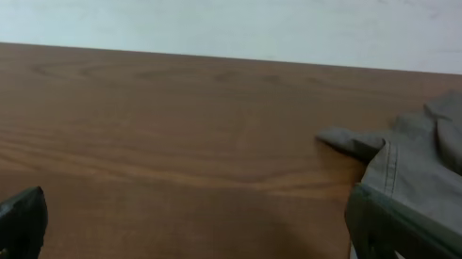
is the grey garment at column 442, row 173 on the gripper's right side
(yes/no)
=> yes
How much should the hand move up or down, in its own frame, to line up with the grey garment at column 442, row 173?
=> 0.112m down
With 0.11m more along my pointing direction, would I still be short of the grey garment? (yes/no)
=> yes
